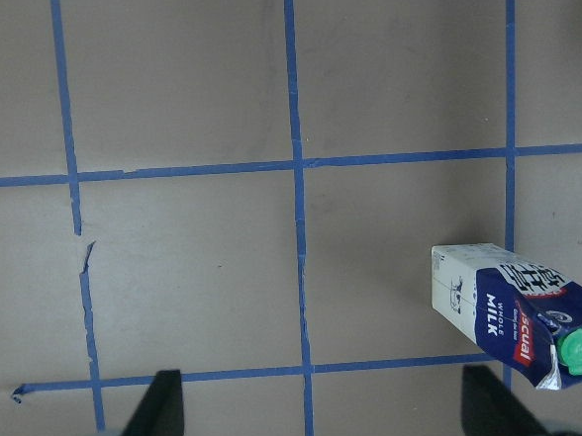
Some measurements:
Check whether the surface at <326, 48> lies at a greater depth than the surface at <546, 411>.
nope
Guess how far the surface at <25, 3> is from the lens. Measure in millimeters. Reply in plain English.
The surface at <25, 3> sits about 467 mm away.
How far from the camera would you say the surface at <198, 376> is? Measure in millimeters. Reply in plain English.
The surface at <198, 376> sits about 535 mm away.
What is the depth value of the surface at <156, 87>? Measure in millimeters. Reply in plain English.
That's 485 mm.
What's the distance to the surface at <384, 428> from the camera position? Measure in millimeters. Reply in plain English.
Its depth is about 554 mm.
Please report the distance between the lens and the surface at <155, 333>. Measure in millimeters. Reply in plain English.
The surface at <155, 333> sits about 525 mm away.
